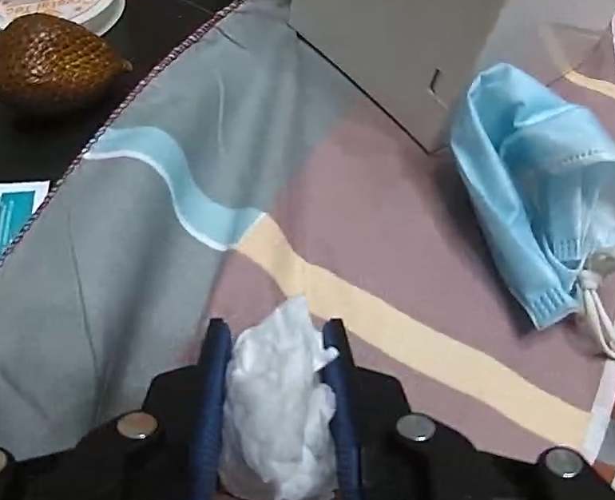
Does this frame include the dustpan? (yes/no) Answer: No.
Where along the depth axis is the crumpled tissue, counting from the camera? Answer "n/a" if you can't see it. Answer: 3.7 inches from the camera.
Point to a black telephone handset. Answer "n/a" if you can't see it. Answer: n/a
I need to know: is the tabletop cloth at (x=150, y=196) over 4 inches from the camera? (yes/no)
Answer "n/a" if you can't see it. Answer: Yes.
